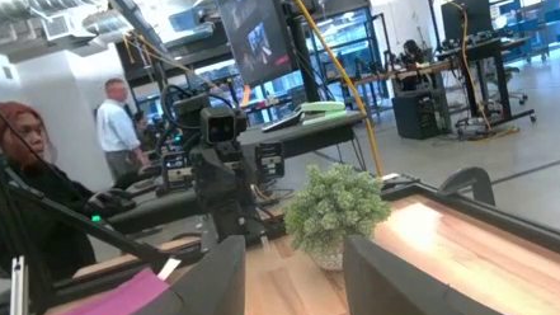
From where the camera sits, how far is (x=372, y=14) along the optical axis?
519.7 cm

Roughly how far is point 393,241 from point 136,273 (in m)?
0.449

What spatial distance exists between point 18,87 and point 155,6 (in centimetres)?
181.0

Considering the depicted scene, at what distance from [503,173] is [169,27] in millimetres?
3822

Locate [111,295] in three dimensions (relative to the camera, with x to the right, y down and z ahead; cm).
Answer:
(-28.1, 22.9, 66.4)

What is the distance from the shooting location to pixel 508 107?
13.191ft

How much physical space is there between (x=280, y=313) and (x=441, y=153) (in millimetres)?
3814

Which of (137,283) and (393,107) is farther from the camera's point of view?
(393,107)

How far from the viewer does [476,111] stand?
4.109m

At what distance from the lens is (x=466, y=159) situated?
3.620 metres

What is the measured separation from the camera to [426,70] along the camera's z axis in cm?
425.5

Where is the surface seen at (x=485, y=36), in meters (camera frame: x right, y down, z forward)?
(1.799, -1.059, 3.740)

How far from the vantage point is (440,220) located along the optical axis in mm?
664

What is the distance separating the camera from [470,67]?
3.957 m

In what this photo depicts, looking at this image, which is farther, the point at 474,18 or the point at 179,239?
the point at 474,18

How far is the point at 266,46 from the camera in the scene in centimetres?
110.0

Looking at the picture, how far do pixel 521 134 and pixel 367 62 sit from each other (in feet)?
6.426

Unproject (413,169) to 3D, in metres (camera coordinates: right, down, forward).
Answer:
(1.181, 0.112, 3.730)

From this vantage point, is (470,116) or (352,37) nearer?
(470,116)

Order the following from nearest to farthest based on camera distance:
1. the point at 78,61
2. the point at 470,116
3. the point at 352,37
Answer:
the point at 470,116 < the point at 78,61 < the point at 352,37

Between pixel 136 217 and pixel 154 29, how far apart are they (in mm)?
3975

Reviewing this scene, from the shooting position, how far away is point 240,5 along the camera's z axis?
47.20 inches

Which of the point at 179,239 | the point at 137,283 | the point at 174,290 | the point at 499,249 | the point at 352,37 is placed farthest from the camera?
the point at 352,37
